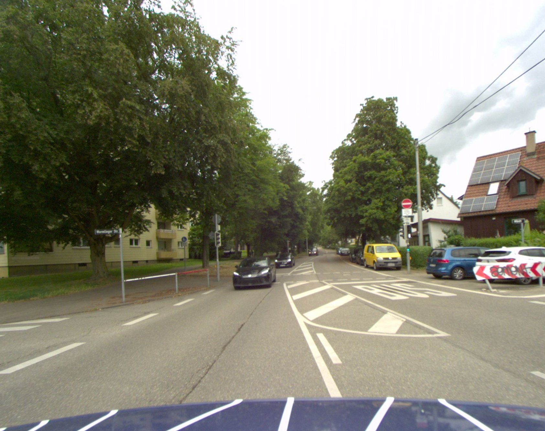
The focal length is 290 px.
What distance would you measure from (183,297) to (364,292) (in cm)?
801

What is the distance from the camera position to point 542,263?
10.8 metres

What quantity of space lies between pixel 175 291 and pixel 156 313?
6.10m

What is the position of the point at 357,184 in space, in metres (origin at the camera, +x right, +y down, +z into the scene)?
(9.37, -3.23, 32.05)

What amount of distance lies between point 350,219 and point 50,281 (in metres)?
30.7

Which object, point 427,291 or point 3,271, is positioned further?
point 3,271

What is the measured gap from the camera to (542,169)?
21.0 m

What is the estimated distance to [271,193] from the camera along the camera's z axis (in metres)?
24.0

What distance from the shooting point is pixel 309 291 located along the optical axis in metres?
12.7

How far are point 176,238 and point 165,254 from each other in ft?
12.7

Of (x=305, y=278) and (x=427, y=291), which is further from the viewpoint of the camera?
(x=305, y=278)

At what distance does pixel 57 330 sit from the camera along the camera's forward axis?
8011 mm

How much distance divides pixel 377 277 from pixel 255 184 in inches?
496

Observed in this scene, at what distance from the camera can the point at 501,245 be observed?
17.3 meters

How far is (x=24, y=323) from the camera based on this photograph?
963 centimetres

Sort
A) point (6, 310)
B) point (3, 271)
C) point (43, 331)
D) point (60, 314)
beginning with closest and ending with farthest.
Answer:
point (43, 331) → point (60, 314) → point (6, 310) → point (3, 271)

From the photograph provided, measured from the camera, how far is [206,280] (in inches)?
784

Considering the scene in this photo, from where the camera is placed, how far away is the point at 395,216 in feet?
116

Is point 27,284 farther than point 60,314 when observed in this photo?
Yes

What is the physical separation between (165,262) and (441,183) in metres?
34.8

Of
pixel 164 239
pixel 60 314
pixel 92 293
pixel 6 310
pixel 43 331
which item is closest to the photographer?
pixel 43 331

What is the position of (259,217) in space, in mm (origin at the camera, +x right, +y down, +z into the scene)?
(-1421, 371, 35351)

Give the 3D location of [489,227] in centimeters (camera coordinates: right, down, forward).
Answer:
(1632, 90, 2113)
